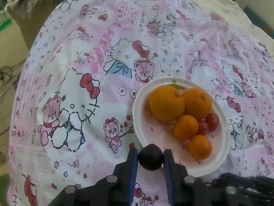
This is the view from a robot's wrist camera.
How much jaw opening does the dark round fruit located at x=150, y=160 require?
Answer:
That'd be about 0.022 m.
